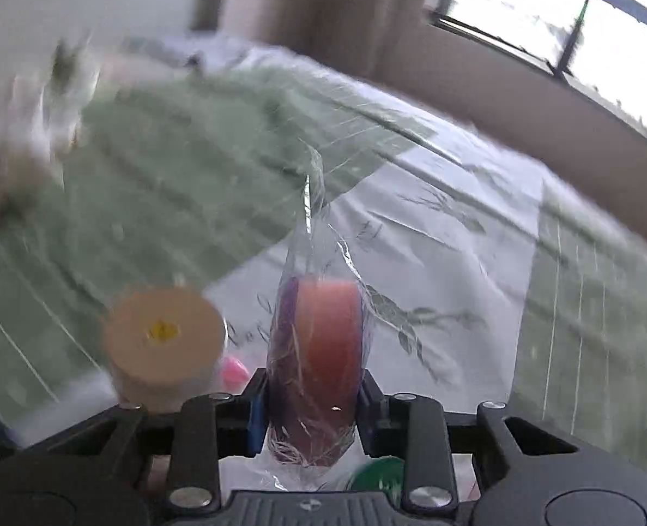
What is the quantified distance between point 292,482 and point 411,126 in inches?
34.50

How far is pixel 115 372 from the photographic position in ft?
0.637

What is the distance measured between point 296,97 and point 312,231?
504 millimetres

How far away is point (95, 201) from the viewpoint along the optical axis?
0.434 meters

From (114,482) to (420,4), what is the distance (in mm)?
2185

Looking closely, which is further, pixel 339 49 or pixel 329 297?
pixel 339 49

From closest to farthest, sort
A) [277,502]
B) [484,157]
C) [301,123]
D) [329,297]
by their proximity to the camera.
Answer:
[277,502], [329,297], [301,123], [484,157]

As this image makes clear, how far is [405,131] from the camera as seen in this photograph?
0.894 metres

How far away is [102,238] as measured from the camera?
0.392 meters

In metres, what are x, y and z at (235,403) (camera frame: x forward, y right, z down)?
(0.095, -0.022, 0.035)

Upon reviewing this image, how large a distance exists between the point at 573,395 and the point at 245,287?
385mm

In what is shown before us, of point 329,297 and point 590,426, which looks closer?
point 329,297

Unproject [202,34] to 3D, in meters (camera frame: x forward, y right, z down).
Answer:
(1.356, -0.460, -0.893)

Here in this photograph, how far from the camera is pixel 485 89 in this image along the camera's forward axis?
171.5 cm

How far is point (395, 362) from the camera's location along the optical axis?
0.367m

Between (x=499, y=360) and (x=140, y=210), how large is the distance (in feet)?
1.428

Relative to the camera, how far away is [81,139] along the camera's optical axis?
535mm

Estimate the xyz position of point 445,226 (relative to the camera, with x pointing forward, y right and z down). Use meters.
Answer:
(0.586, 0.180, -0.055)

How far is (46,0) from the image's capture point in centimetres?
87.4

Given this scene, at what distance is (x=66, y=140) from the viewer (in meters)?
0.482

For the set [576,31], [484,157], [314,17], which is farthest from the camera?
[314,17]

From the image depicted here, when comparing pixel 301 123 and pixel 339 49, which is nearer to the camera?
pixel 301 123

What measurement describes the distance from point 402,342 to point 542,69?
178.6 cm
